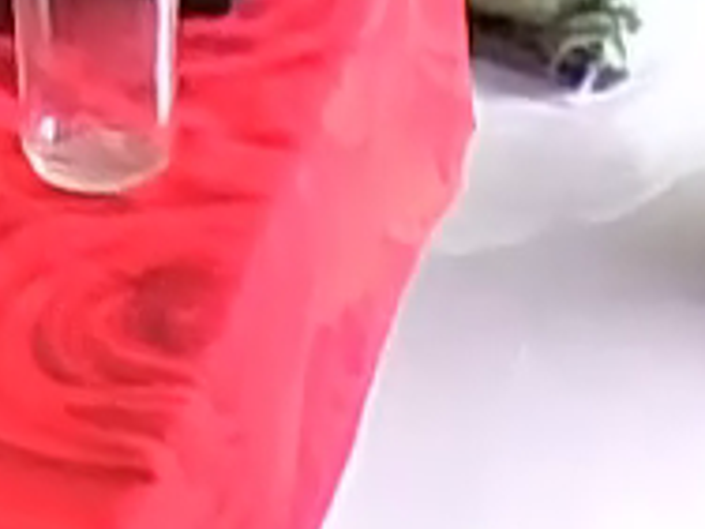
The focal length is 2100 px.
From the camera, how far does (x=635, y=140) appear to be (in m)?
2.178

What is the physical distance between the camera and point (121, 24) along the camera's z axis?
63.7cm

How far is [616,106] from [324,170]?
142.5 centimetres

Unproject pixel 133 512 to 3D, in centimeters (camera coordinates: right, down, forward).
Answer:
(-5.3, 6.0, 50.6)

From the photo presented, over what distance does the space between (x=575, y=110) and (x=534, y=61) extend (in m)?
0.087

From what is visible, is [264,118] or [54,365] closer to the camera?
[54,365]

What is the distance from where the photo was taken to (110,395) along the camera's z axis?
537 millimetres

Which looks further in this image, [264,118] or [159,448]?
[264,118]

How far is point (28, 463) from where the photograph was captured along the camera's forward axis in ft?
1.691

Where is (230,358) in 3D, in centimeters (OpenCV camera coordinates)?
(-3.4, 2.6, 58.1)

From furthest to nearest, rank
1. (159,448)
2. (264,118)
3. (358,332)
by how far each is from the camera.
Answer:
1. (358,332)
2. (264,118)
3. (159,448)

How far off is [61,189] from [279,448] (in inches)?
4.13

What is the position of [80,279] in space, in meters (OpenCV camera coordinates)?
(-0.077, 0.004, 0.589)

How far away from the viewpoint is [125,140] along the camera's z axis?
0.636 m

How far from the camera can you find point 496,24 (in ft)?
6.490

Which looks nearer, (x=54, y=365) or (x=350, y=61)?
(x=54, y=365)

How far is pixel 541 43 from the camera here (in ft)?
6.563

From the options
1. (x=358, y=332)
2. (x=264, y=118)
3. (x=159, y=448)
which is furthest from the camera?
(x=358, y=332)

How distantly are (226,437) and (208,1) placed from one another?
0.741ft

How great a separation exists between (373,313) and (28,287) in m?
0.257

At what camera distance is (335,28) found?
2.453 feet

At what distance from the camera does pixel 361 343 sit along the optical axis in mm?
804

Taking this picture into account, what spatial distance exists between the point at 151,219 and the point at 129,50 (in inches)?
2.39
